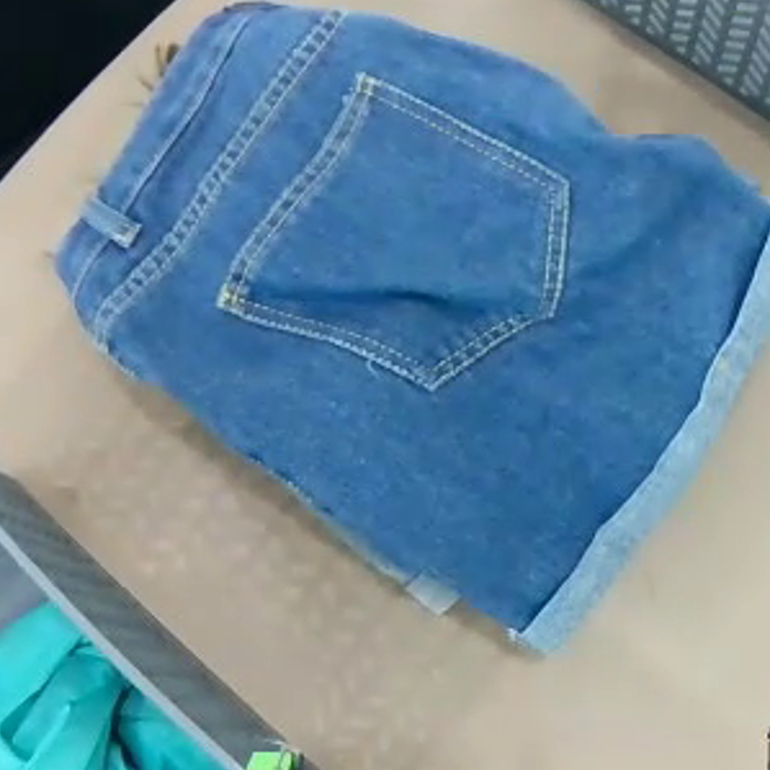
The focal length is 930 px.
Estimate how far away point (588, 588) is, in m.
0.408
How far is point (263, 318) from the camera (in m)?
0.399
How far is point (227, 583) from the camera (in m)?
0.465
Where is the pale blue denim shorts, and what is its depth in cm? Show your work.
Pixel: (475, 315)
Edge pixels: (296, 494), (547, 77)
Apparent span = √((547 − 296)² + (494 − 77)²) = 487 px
True span ≈ 21.6 cm
Distance = focal length × true span ÷ apparent span = 930 × 21.6 ÷ 487 = 41.2 cm
